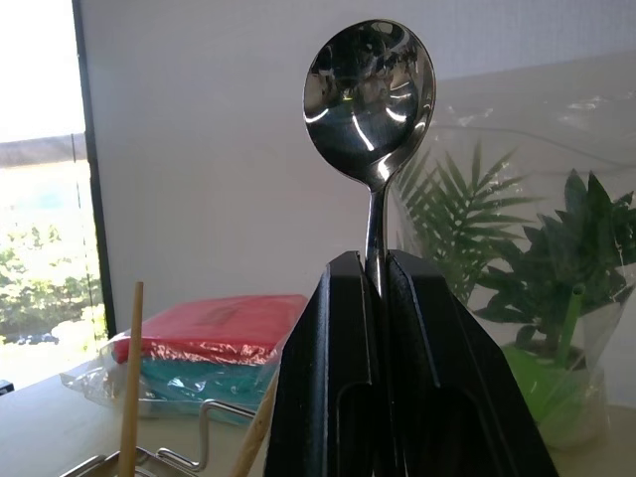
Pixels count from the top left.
- the metal spoon seen at (x=371, y=84) depth: 112mm
- the spot at (x=155, y=373) depth value: 440mm
- foreground pick, the spot at (x=190, y=373) vs the spot at (x=339, y=264): The spot at (x=339, y=264)
